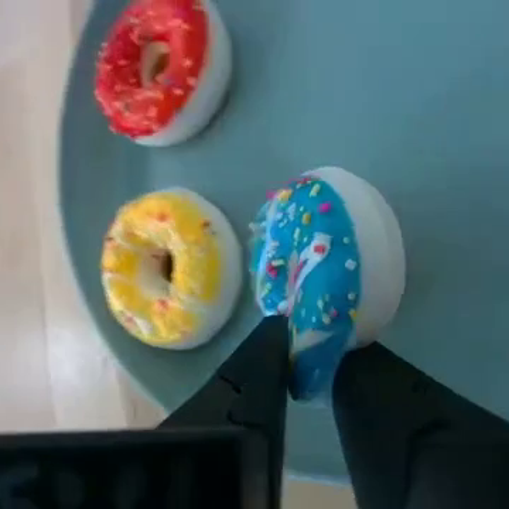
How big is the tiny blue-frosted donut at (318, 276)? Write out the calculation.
Real span ≈ 3.6 cm
Opposite edges: (296, 179), (358, 345)
Apparent span = sqrt((358 - 296)^2 + (345 - 179)^2) = 177 px
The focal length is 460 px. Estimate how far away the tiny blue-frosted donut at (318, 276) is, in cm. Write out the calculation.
Distance = focal length * real span / apparent span = 460 * 3.6 / 177 = 9.4 cm
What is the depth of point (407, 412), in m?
0.065
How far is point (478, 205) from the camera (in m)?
0.110
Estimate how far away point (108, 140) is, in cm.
16.1
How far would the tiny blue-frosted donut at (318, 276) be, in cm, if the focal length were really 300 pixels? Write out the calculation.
Distance = focal length * real span / apparent span = 300 * 3.6 / 177 = 6.1 cm
